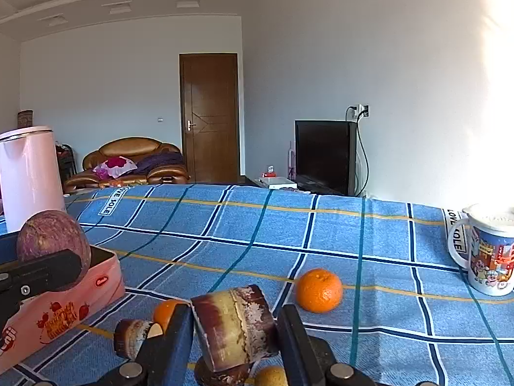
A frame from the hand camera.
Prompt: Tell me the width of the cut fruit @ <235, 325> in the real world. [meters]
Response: 0.029m.

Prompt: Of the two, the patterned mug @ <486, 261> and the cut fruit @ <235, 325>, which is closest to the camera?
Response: The cut fruit.

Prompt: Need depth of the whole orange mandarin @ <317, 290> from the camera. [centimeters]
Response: 27.5cm.

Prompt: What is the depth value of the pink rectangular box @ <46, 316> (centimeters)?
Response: 23.3cm.

